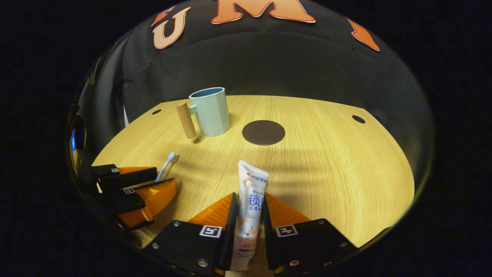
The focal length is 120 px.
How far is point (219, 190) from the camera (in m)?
0.15
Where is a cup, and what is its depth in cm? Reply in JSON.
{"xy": [207, 99], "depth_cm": 18.6}
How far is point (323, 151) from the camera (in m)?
0.19
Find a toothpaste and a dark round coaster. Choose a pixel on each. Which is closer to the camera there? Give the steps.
Toothpaste: at (253, 177), depth ≈ 14.0 cm
Dark round coaster: at (263, 132), depth ≈ 24.0 cm
Comparison: 14.0 < 24.0
Answer: toothpaste
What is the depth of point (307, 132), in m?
0.23
